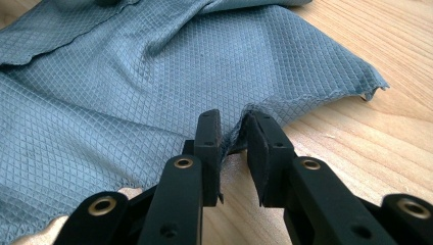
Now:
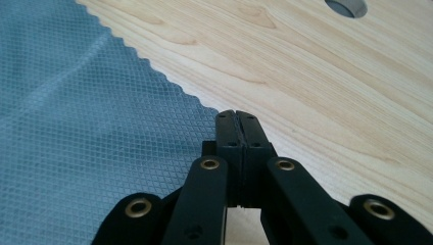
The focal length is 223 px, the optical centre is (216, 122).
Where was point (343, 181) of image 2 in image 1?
out of view
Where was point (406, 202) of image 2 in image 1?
out of view
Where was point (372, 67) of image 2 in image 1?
out of view
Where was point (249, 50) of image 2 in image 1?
out of view
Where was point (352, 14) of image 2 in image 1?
out of view
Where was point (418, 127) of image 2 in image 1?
out of view
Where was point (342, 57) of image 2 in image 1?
out of view
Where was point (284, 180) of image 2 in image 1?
on the gripper
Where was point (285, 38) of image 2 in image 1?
out of view
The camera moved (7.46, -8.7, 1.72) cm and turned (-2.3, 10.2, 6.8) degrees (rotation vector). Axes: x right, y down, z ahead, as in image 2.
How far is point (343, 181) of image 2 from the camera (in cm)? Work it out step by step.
Match in image 1: out of view, so can't triangulate
Depth by eye ~ 15.0 cm
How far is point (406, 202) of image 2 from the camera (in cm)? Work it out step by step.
Match in image 1: out of view, so can't triangulate
Depth by eye ~ 15.1 cm
